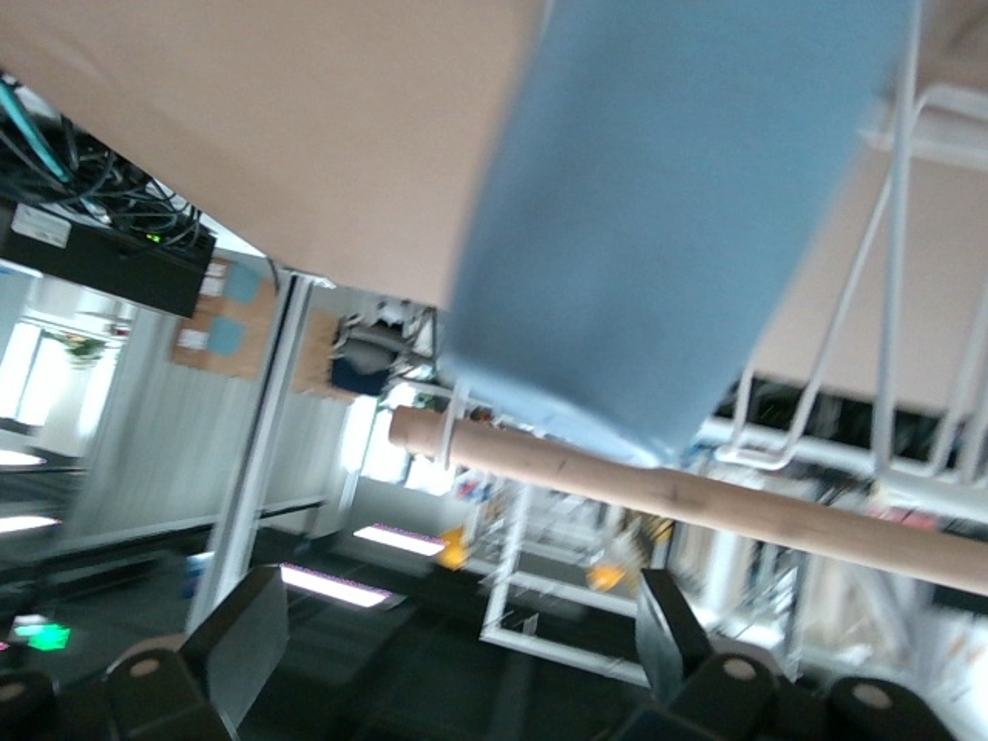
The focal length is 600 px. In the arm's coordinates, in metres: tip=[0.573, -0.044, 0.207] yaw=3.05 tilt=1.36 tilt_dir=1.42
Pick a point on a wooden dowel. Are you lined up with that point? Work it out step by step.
Wooden dowel: at (934, 556)
Going straight down, the gripper lands at: (497, 460)
Gap right in the picture ≈ 0.119 m
Gap up in the picture ≈ 0.008 m (measured parallel to the ground, though from here the point appears below the landing spot)
Picture right, in the arm's axes = (cos(yaw), sin(yaw)) = (cos(3.05), sin(3.05)) = (-0.996, 0.091)
Picture up, in the arm's axes = (-sin(yaw), cos(yaw)) = (-0.091, -0.996)
Move = gap right * picture right + gap up * picture up = 0.119 * (-0.996, 0.091) + 0.008 * (-0.091, -0.996) = (-0.119, 0.003) m
New position = tip + move = (0.573, -0.044) + (-0.119, 0.003) = (0.454, -0.041) m
Distance to move = sqrt((-0.119)^2 + 0.003^2) = 0.119 m
Lined up (within 0.02 m)? 0.119 >= 0.02, so no
